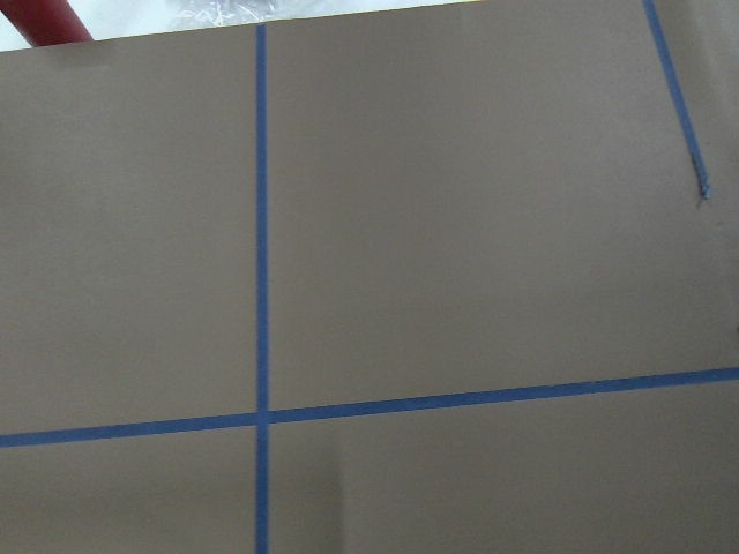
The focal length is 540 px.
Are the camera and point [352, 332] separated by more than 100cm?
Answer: no
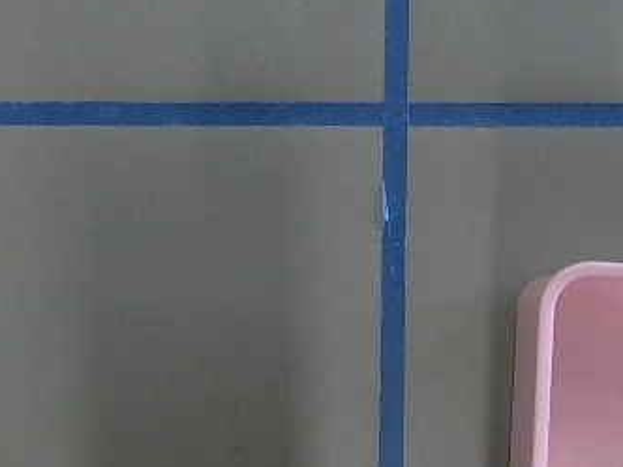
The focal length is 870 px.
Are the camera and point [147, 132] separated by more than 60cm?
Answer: no
